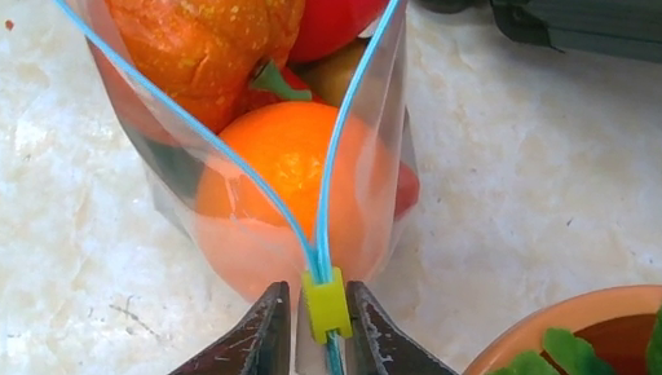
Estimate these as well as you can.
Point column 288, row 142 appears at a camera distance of 6.9 inches.
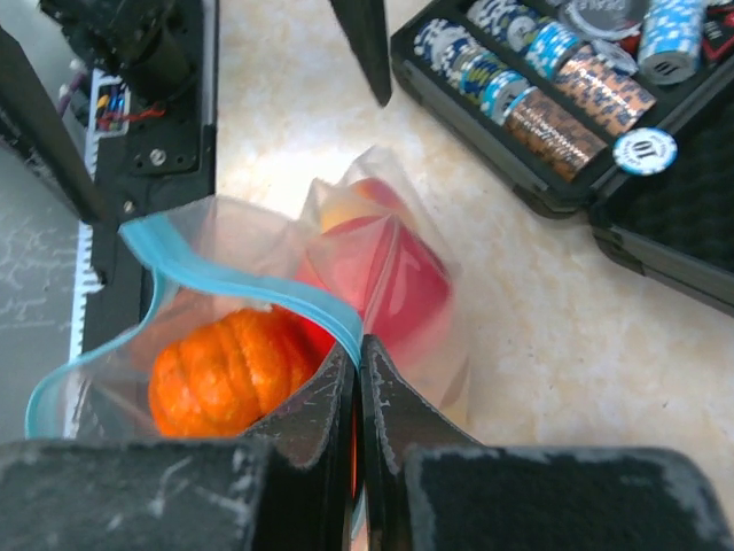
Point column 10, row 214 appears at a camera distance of 18.9 inches.
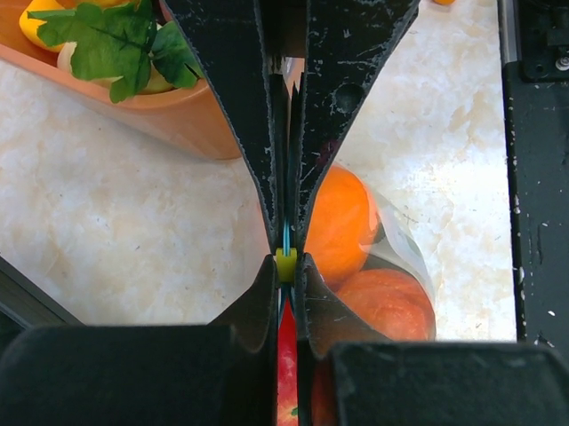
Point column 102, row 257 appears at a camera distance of 15.7 inches.
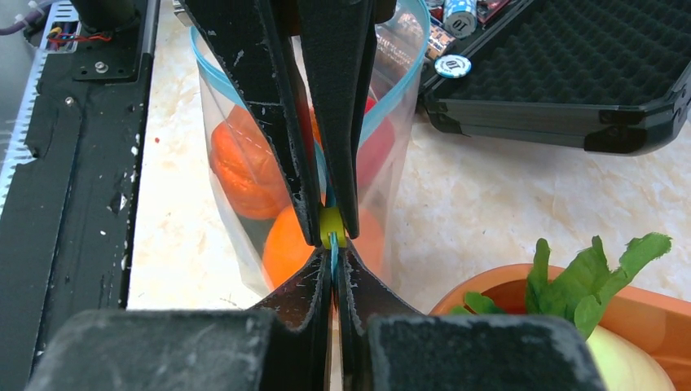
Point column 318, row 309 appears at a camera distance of 3.1 inches.
